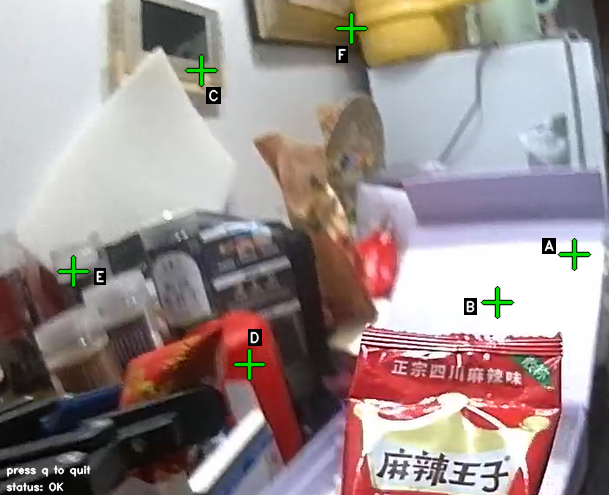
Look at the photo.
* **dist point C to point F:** 56.2 cm.
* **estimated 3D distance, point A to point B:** 9.4 cm.
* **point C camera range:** 80.0 cm.
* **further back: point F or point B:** Point F.
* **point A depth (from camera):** 47.7 cm.
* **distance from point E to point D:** 19.9 cm.
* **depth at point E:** 49.2 cm.
